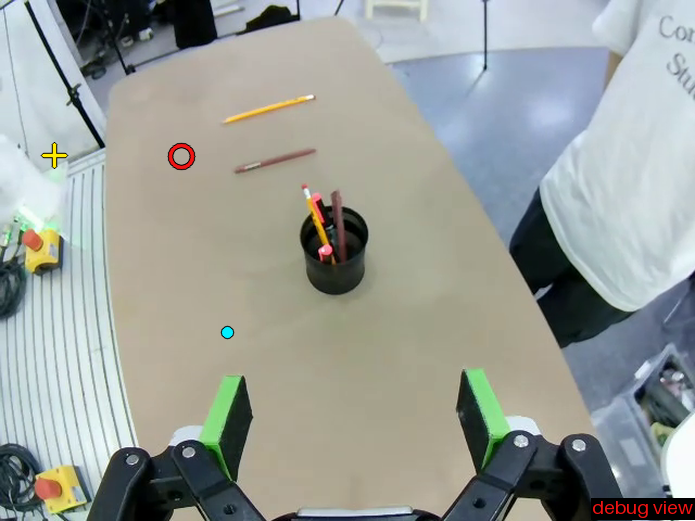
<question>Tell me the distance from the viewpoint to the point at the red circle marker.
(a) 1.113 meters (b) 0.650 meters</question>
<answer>(b) 0.650 meters</answer>
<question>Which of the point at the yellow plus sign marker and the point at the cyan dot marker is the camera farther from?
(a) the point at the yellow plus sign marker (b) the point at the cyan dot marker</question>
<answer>(a) the point at the yellow plus sign marker</answer>
